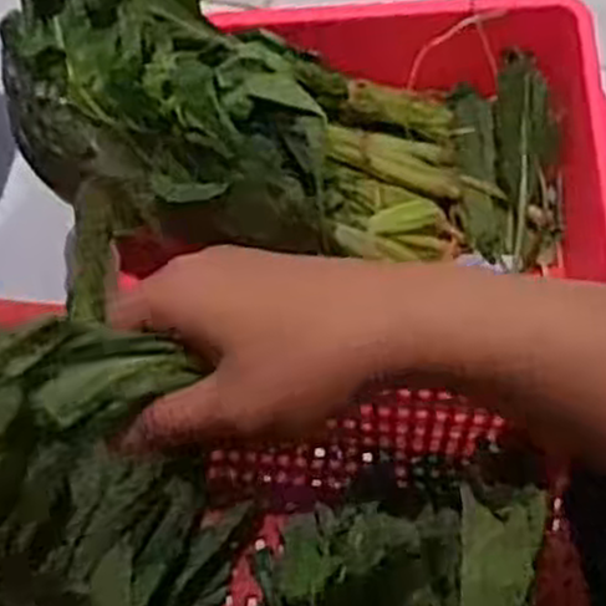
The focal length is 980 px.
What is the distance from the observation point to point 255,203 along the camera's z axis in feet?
2.276

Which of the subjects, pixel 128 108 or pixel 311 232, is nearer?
pixel 128 108

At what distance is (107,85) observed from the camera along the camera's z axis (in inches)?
25.87

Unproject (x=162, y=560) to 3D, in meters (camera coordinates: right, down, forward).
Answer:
(-0.109, 0.201, 0.760)

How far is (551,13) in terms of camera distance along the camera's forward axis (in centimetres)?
84.0

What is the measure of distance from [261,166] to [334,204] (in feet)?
0.335

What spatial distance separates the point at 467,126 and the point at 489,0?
0.118 metres

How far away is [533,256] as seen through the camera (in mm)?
874

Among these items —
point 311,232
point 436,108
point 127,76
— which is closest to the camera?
point 127,76

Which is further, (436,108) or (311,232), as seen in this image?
(436,108)

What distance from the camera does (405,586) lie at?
2.270 feet

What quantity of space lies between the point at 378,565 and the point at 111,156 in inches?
13.53

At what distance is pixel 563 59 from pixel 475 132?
10.2 cm

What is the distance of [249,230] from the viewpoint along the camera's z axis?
2.261 feet

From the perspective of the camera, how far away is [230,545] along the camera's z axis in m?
0.826

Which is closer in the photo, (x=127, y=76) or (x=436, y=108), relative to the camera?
(x=127, y=76)

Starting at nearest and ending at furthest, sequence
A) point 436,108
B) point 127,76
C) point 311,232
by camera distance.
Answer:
1. point 127,76
2. point 311,232
3. point 436,108

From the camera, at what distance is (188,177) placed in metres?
0.675

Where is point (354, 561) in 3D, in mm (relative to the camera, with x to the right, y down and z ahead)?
(38, 192, 716)

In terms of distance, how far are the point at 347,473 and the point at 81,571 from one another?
233 millimetres

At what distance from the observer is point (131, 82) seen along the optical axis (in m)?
0.654

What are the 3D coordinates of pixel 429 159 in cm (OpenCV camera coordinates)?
(11.1, -12.4, 86.4)

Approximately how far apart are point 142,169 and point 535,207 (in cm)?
36.4
